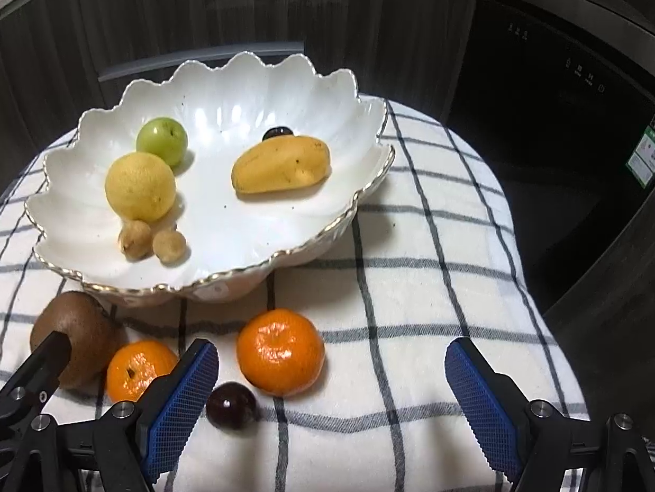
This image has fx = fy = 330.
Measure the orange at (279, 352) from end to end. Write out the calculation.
Real span ≈ 4.4 cm
Opposite edges: (257, 315), (302, 390)
Span in the image = √((302 − 257)² + (390 − 315)²) = 87 px
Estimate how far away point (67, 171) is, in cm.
20.7
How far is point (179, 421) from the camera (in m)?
0.077
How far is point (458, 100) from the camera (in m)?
0.744
